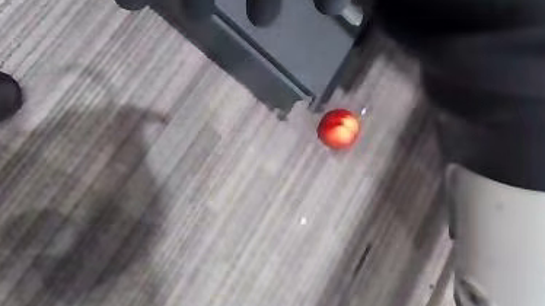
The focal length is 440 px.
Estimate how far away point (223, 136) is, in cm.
64.5
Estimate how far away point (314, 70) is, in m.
0.550
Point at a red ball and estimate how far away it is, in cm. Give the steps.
Pixel: (338, 128)
Edge pixels: (318, 128), (360, 128)
Size in pixels = 360 − 318 = 42 px
True size ≈ 6.4 cm
Depth = focal length × true size / size in pixels = 440 × 6.4 / 42 = 67.0 cm
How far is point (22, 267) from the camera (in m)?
0.540
